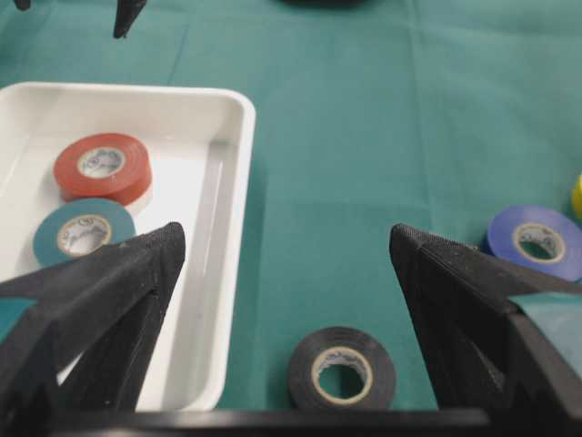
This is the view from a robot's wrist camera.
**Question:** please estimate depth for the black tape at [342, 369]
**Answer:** About 38.1 centimeters.

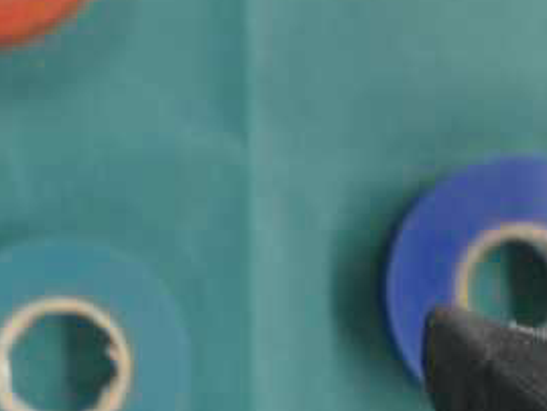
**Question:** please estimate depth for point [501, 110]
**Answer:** About 38.9 centimeters.

